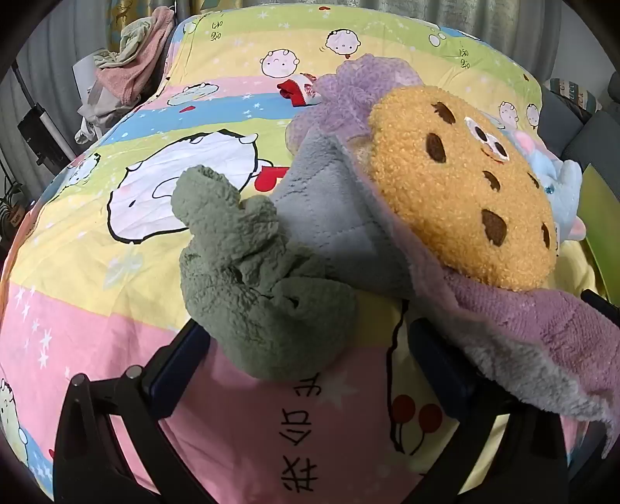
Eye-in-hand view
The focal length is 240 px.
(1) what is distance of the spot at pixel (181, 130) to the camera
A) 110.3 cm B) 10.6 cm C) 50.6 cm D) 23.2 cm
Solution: D
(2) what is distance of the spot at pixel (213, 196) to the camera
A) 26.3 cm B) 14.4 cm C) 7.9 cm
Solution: C
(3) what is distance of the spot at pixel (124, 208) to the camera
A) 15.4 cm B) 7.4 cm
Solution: A
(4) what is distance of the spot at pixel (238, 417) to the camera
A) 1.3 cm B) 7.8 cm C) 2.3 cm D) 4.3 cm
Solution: B
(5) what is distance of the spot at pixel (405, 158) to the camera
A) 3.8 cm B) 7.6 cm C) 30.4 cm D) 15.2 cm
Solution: B
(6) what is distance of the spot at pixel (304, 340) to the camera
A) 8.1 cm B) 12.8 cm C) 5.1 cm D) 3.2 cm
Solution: A
